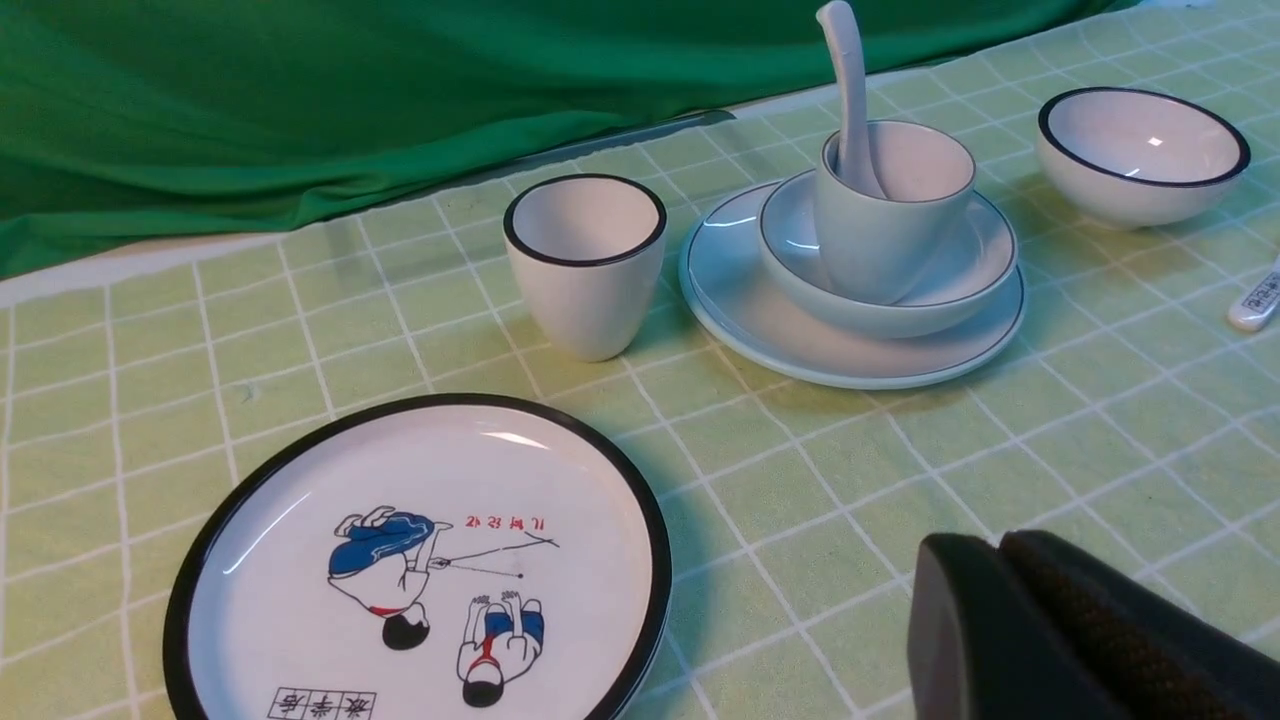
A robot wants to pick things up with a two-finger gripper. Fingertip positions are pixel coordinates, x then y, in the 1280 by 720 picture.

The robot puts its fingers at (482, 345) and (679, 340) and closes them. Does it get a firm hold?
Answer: No

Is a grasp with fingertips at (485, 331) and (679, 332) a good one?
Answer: No

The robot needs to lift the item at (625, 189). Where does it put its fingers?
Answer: [[495, 275], [680, 264]]

